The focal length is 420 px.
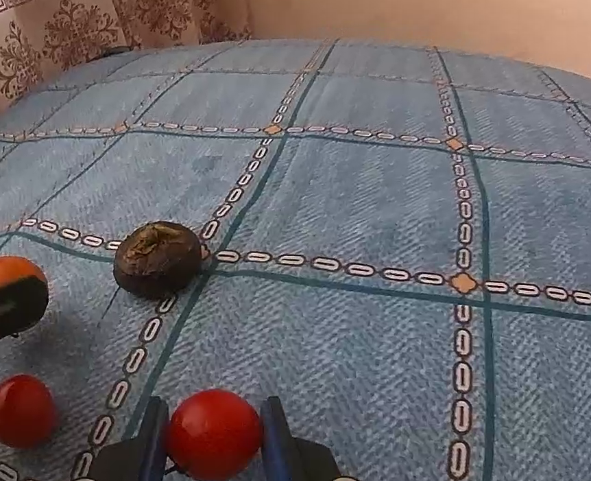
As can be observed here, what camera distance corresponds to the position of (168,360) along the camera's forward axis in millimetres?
155

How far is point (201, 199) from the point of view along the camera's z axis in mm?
236

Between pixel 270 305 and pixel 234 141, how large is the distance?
0.150 meters

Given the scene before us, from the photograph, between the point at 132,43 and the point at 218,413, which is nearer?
the point at 218,413

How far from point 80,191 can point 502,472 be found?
0.272 m

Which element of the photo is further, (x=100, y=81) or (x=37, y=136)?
(x=100, y=81)

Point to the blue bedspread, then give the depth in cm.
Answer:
(352, 348), 15.6 cm

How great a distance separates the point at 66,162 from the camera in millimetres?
283

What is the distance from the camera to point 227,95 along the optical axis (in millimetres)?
346

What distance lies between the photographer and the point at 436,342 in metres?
0.156

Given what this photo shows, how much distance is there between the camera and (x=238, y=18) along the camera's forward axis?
3.469 ft

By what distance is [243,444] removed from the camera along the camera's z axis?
0.339 ft

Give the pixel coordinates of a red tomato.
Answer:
(212, 436)

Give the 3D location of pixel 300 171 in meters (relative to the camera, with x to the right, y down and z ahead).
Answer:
(0.004, -0.041, 0.251)

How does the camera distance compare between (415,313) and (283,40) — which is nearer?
(415,313)

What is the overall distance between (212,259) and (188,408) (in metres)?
0.100

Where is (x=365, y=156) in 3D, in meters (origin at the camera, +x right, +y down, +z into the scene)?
(0.045, -0.053, 0.261)

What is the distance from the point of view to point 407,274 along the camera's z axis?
183mm

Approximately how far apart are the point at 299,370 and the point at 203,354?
0.038 meters
